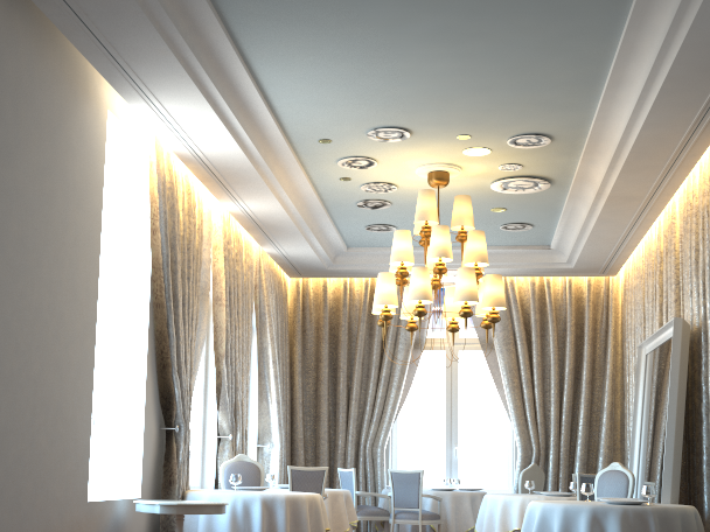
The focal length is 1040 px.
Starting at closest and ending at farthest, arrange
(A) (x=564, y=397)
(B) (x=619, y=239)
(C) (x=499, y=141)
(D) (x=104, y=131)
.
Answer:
(D) (x=104, y=131) → (C) (x=499, y=141) → (B) (x=619, y=239) → (A) (x=564, y=397)

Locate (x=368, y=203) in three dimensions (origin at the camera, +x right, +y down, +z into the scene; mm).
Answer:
(159, -756, 12719)

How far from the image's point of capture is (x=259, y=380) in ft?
47.7

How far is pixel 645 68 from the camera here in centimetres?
823

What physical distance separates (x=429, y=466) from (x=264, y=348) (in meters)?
8.76

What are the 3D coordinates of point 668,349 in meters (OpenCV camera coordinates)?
(3.23, 0.87, 10.83)

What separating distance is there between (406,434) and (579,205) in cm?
1095

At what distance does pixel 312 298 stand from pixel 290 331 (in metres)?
0.64

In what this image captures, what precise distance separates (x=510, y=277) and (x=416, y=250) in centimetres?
176

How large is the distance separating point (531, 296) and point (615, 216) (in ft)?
12.5

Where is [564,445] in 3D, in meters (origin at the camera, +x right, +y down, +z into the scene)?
(3.08, 2.64, 15.27)

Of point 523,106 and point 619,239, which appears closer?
point 523,106

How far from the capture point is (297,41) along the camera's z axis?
26.4 ft

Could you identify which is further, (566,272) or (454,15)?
(566,272)

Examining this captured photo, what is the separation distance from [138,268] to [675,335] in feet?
17.1

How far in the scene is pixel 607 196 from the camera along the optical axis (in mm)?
11354

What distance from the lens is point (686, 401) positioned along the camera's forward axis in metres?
10.8

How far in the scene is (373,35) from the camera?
7.93 m

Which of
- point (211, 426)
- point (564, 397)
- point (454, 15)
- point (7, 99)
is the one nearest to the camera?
point (7, 99)

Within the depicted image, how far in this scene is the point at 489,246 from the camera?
49.3 ft

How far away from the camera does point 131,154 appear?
1003 cm

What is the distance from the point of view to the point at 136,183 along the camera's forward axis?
10088 mm

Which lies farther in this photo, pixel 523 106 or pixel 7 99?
pixel 523 106
